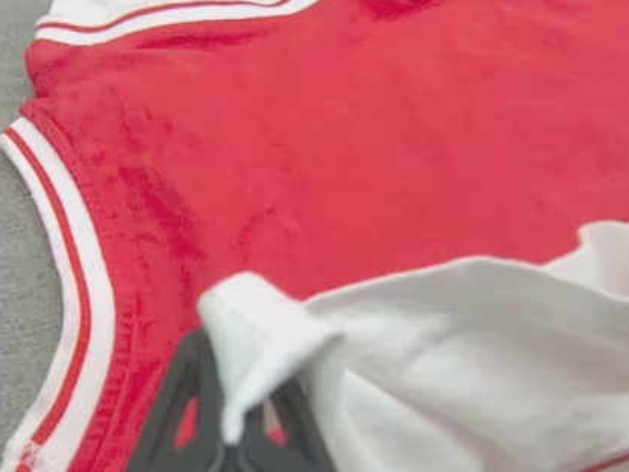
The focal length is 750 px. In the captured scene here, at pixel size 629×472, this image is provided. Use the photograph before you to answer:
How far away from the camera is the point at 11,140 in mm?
242

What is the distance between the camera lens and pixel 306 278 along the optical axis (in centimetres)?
20.9

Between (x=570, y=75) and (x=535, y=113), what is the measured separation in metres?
0.030

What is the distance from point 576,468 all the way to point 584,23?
216 millimetres

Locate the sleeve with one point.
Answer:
(491, 387)

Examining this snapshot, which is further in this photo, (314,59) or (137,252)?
(314,59)

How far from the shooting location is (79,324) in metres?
0.193

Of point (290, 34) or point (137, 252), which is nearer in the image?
point (137, 252)

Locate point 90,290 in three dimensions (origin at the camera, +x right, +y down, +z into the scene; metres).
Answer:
(-0.062, 0.015, 0.200)

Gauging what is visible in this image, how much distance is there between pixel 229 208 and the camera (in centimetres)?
22.3

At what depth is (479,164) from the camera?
256 mm

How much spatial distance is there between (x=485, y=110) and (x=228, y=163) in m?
0.098

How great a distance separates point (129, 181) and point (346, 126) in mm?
78

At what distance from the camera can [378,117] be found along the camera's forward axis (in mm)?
268

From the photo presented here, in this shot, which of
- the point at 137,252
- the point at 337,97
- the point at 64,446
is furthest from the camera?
the point at 337,97

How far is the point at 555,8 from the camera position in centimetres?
33.2

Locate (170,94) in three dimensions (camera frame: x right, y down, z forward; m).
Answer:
(-0.050, -0.049, 0.257)

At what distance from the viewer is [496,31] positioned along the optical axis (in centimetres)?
31.4
